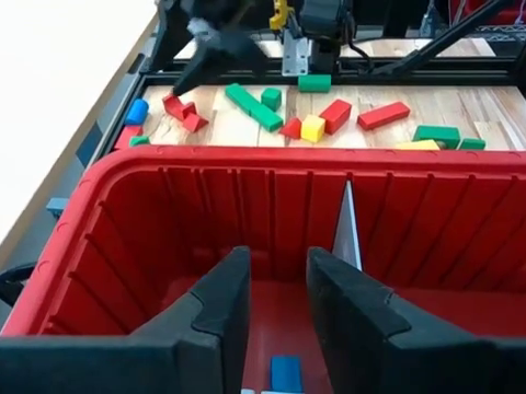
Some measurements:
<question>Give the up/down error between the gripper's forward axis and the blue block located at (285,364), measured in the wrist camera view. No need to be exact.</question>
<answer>down 8 inches</answer>
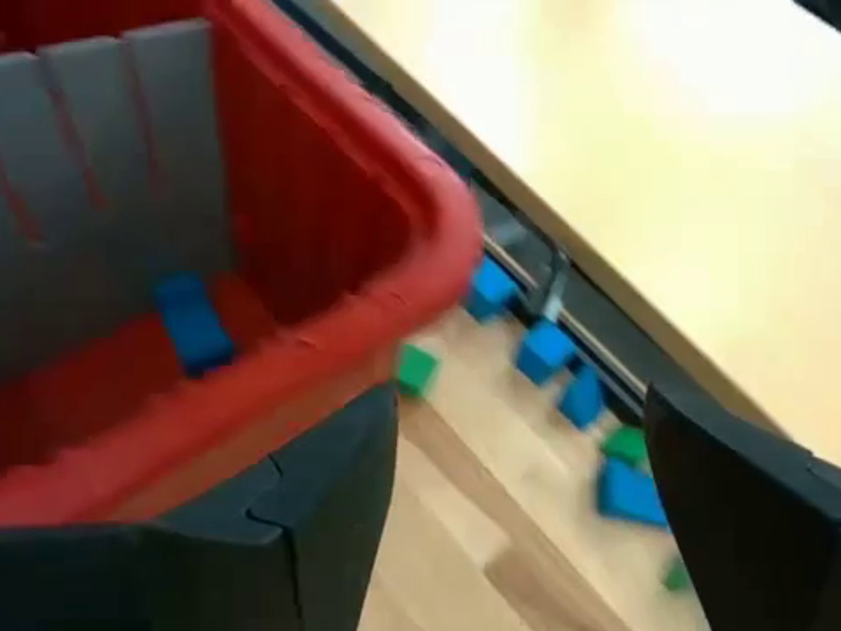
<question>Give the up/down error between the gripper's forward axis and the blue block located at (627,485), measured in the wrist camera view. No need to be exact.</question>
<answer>down 7 inches</answer>
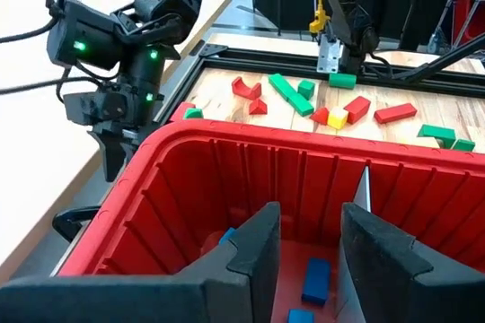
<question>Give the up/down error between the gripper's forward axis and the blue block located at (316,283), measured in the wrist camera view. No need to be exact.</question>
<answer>down 8 inches</answer>
